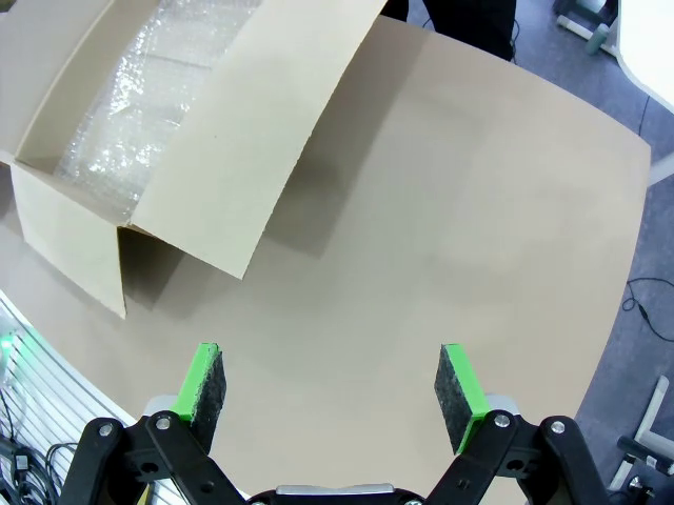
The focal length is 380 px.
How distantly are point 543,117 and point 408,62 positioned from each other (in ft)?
0.582

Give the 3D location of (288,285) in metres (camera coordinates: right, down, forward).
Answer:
(-0.052, 0.027, 0.393)

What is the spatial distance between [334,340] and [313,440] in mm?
111

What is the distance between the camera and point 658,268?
44.94 inches

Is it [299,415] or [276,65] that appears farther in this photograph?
[299,415]

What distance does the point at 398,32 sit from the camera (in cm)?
42.2

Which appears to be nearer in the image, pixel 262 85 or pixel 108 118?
pixel 262 85

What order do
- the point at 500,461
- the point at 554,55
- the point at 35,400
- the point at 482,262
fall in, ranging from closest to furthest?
the point at 500,461 < the point at 482,262 < the point at 35,400 < the point at 554,55

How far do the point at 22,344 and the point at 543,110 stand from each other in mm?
996

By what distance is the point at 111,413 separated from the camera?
0.551m

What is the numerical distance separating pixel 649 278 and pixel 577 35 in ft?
3.734

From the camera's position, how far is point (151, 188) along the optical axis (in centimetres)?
31.6

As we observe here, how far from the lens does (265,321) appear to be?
39.1 centimetres

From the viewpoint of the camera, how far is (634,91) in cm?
123.3

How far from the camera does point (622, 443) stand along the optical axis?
3.354 feet

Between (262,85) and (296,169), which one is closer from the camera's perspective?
(262,85)

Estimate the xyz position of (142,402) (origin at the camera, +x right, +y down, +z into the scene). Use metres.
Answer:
(-0.234, 0.172, 0.394)

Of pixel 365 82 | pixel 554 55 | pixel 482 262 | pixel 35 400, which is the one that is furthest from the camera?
pixel 554 55

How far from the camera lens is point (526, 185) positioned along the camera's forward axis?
37.8 centimetres

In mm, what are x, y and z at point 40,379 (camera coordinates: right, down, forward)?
(-600, 242, 573)

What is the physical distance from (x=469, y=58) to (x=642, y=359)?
1396 millimetres

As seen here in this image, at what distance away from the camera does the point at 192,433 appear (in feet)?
0.283

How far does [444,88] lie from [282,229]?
0.250 m
